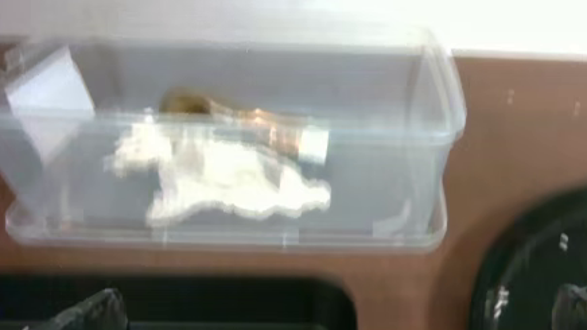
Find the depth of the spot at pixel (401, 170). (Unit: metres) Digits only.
0.27
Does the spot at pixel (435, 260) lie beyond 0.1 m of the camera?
yes
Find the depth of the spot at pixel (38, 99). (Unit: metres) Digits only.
0.35
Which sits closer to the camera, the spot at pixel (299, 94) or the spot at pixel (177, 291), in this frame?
spot at pixel (177, 291)
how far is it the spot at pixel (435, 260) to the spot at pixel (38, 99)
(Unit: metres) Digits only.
0.32
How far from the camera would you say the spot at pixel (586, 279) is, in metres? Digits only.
0.27
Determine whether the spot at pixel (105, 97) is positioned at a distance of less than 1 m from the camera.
yes
